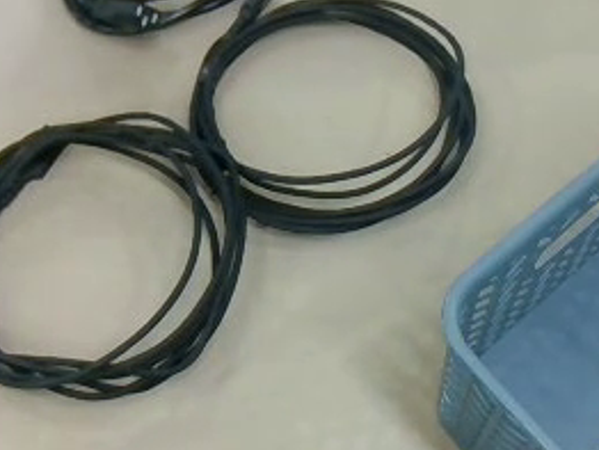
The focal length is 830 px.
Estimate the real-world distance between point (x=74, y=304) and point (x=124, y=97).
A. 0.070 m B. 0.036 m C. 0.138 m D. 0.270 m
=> C. 0.138 m
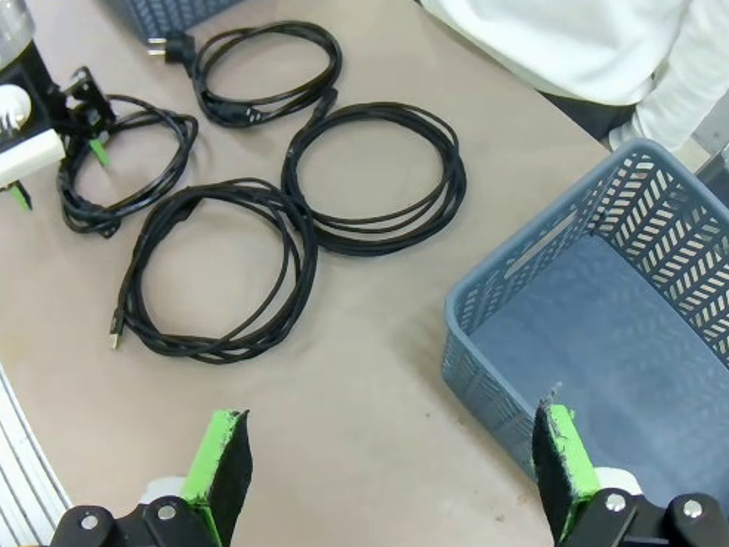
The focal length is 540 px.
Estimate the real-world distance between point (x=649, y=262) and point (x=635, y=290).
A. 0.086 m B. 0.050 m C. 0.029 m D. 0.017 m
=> C. 0.029 m
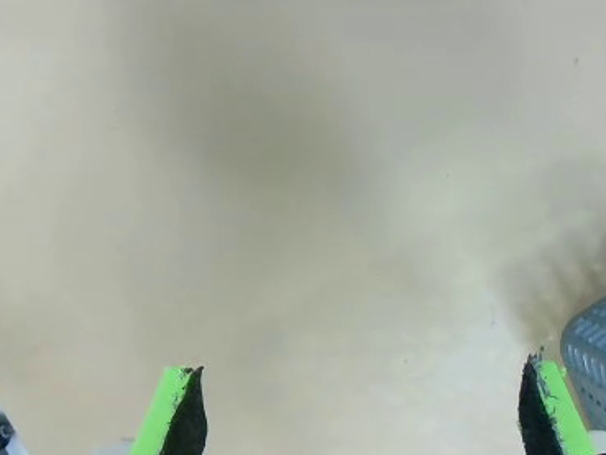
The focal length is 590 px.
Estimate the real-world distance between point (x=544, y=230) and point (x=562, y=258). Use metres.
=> 0.019 m.
